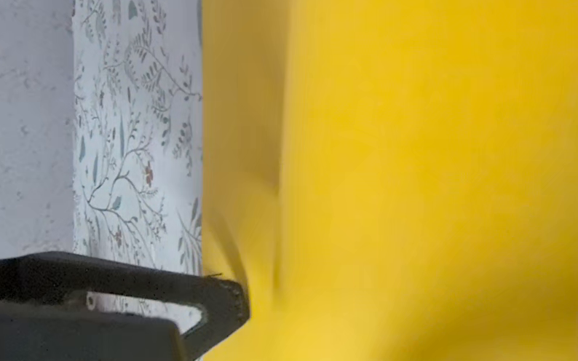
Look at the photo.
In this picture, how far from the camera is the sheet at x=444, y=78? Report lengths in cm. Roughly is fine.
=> Around 10 centimetres
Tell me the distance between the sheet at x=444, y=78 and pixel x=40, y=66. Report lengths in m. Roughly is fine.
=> Around 0.57 metres
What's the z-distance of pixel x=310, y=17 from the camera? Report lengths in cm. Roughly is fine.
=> Around 14 centimetres
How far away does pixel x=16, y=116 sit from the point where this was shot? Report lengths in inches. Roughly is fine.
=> Around 23 inches
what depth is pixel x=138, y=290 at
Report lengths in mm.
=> Around 196 millimetres
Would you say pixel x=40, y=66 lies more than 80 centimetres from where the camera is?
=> Nope
